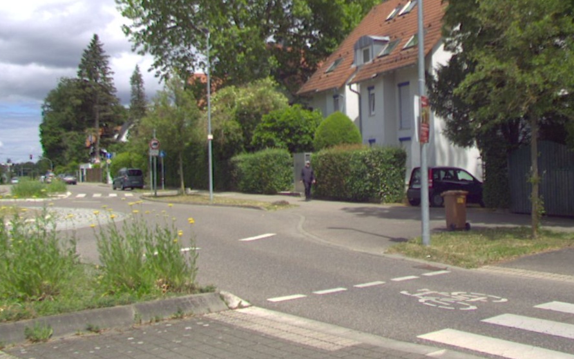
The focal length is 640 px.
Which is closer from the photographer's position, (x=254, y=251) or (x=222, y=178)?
(x=254, y=251)

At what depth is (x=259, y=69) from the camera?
48.4 meters

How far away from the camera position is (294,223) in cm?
1861

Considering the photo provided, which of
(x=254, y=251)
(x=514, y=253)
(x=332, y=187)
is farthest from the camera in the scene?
(x=332, y=187)

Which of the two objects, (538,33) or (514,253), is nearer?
(514,253)

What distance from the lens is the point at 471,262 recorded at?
9.82 m

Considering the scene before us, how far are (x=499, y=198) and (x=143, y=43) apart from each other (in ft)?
109

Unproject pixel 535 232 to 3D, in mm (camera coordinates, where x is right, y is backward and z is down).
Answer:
(5147, -13127, 1072)

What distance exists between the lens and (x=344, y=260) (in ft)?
34.6

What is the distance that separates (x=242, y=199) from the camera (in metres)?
33.2

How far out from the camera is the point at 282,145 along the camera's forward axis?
1388 inches

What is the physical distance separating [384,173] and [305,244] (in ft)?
40.9

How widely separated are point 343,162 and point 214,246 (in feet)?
48.6

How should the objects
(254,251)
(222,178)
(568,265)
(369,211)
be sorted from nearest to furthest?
(568,265)
(254,251)
(369,211)
(222,178)

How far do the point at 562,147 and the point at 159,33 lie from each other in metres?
34.9

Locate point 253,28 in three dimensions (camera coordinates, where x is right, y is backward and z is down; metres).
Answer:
(-2.16, -42.27, -9.75)

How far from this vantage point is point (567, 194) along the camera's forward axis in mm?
17107

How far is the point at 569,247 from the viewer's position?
11.5 m

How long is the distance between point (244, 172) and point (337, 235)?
22.5 metres

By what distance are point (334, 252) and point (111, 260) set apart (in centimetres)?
387

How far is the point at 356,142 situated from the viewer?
95.6 feet

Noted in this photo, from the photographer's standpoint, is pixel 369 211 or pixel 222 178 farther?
pixel 222 178

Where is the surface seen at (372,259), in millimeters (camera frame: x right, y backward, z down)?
(1433, -10708, 1291)
